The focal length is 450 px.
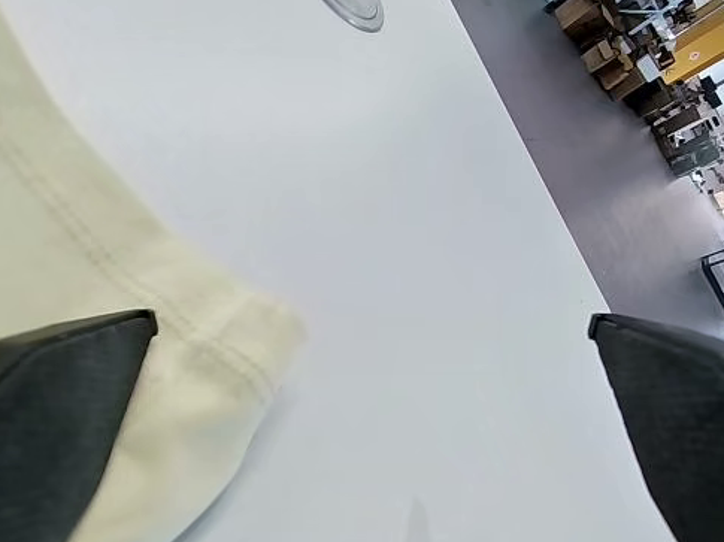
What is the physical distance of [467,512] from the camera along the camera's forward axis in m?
0.141

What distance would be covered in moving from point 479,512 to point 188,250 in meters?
0.122

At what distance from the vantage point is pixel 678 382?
0.224 ft

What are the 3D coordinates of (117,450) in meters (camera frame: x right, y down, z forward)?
(-0.044, 0.032, 0.082)

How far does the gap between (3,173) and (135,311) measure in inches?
1.47

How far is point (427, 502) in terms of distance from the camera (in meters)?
0.132

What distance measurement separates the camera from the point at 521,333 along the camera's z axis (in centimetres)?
21.6

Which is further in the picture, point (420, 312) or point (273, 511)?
point (420, 312)

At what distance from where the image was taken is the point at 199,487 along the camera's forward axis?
0.087 metres

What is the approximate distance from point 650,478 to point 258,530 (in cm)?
7.8

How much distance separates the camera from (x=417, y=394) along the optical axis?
0.149m

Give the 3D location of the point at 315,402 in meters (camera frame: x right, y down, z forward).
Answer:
(-0.012, 0.035, 0.119)

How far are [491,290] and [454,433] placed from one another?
8.3cm

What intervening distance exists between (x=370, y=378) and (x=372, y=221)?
63 mm

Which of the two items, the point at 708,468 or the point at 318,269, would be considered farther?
the point at 318,269

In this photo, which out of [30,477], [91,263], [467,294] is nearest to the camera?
[30,477]

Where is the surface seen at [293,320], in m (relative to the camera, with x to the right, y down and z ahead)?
(-0.018, 0.013, 0.118)

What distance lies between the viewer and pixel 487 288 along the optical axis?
0.211m

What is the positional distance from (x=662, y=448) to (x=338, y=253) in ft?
0.346

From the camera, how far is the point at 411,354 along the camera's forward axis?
15.5 centimetres

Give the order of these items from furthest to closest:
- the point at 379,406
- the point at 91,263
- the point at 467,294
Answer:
the point at 467,294 → the point at 379,406 → the point at 91,263

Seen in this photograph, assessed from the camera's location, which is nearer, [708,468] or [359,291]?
[708,468]

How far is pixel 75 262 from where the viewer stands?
97mm
